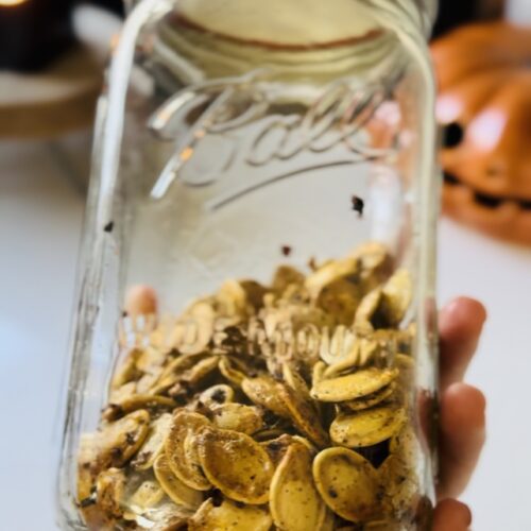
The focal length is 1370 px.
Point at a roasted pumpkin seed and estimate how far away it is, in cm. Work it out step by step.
Position in the image: (353, 384)
Endpoints: (311, 395), (397, 374)
Span in the image = sqrt((397 - 311)^2 + (395 - 374)^2) = 89 px
Real span: about 1.9 cm
Depth = focal length * real span / span in the image = 1370 * 1.9 / 89 = 29.2 cm
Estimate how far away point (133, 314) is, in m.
0.348
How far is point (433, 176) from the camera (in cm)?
37.4
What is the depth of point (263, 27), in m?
0.391
